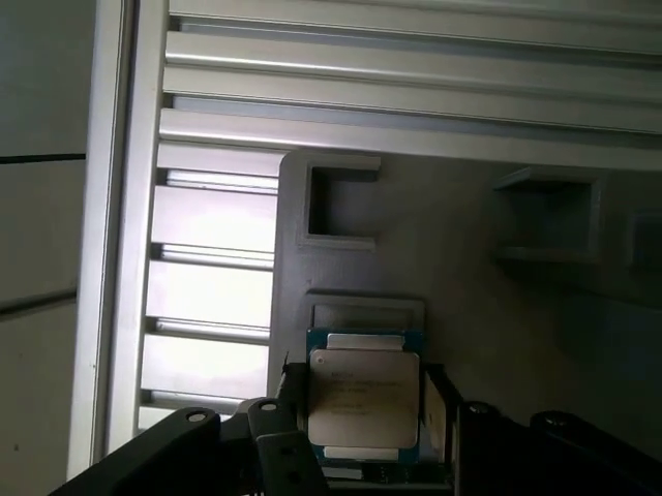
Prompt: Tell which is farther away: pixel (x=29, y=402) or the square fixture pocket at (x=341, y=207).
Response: Pixel (x=29, y=402)

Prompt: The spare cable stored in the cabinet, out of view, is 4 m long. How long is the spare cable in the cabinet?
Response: The spare cable is 4 m long.

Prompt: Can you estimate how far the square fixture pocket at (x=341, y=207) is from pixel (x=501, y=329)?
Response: 10.2 cm

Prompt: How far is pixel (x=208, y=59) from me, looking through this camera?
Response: 21.1 cm

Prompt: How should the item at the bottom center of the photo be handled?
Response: Gently, by its edges

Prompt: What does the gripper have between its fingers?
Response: It has a computer processor chip with a metal lid between its fingers.

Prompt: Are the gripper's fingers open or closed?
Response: The fingers are closed on an object.

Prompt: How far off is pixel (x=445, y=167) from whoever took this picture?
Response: 20.5 cm

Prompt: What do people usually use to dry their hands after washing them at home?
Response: A towel

